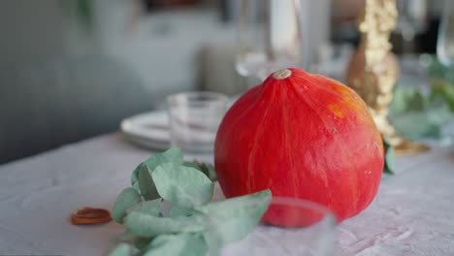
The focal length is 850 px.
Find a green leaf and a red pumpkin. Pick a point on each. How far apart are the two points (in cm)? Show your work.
Green leaf: pixel (161, 224), depth ≈ 76.7 cm
Red pumpkin: pixel (302, 144), depth ≈ 82.5 cm
Difference in the image plane ≈ 15.0 cm
Depth difference = 82.5 − 76.7 = 5.8 cm
Distance = √(difference in the image plane² + depth difference²) = √(15.0² + 5.8²) = 16.1 cm
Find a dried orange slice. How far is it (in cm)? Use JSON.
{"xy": [90, 216], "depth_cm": 89.2}
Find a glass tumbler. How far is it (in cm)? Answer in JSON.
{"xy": [195, 119], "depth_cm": 112.6}
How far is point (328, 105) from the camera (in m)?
0.845
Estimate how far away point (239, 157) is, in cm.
84.5
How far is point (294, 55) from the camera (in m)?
1.161
